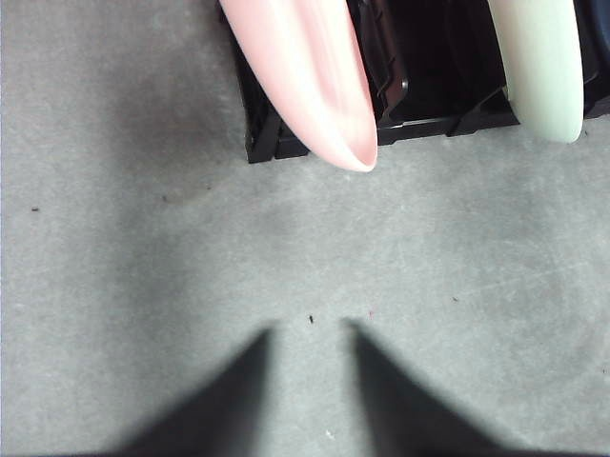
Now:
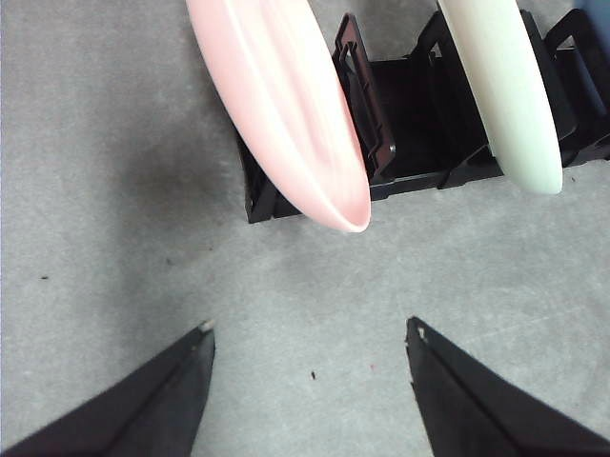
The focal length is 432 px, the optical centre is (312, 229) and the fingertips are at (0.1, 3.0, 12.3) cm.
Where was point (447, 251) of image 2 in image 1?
[452, 201]
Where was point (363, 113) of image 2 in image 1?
[374, 47]
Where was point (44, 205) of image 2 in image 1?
[33, 133]
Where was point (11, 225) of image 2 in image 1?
[0, 153]
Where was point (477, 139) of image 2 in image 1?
[492, 82]
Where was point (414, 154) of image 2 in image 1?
[424, 97]
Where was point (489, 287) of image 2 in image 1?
[493, 239]
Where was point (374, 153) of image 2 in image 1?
[383, 91]
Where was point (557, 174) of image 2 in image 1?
[577, 121]
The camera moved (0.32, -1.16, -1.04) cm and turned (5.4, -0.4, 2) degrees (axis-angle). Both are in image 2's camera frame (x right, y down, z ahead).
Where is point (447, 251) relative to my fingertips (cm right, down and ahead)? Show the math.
In image 1: (452, 201)
Lens distortion: small
With the camera's turn undone = (452, 201) rotated by (-5.4, 0.4, -2) degrees = (455, 237)
Parallax in y = 237 - 251 = -14 px
Pixels from centre = 237 - 229 = 8 px
Depth = (focal length * move down - pixels from centre * move ahead) / parallax = (432 * (-1.16) - 8 * (-1.04)) / (-14) = (-501.12 - (-8.32)) / (-14) = -492.8 / (-14) = 35.2 cm
Right of the camera = (x - centre x) * depth / focal length = (447 - 312) * 35.2 / 432 = 11.0 cm
Down from the camera = (y - centre y) * depth / focal length = (251 - 229) * 35.2 / 432 = 1.8 cm
Offset = (right, down, depth) - fingertips = (11.0, 1.8, 35.2) - (0.1, 3.0, 12.3) = (10.9, -1.2, 22.9) cm
If I closed now, would that point be between the fingertips? no
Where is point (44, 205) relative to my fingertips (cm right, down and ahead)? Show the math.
In image 1: (33, 133)
Lens distortion: small
With the camera's turn undone = (33, 133) rotated by (-5.4, 0.4, -2) degrees = (39, 185)
Parallax in y = 185 - 205 = -20 px
Pixels from centre = 185 - 229 = -44 px
Depth = (focal length * move down - pixels from centre * move ahead) / parallax = (432 * (-1.16) - (-44) * (-1.04)) / (-20) = (-501.12 - 45.76) / (-20) = -546.88 / (-20) = 27.3 cm
Right of the camera = (x - centre x) * depth / focal length = (44 - 312) * 27.3 / 432 = -16.9 cm
Down from the camera = (y - centre y) * depth / focal length = (205 - 229) * 27.3 / 432 = -1.5 cm
Offset = (right, down, depth) - fingertips = (-16.9, -1.5, 27.3) - (0.1, 3.0, 12.3) = (-17.0, -4.5, 15.0) cm
If I closed now, would that point be between the fingertips? no
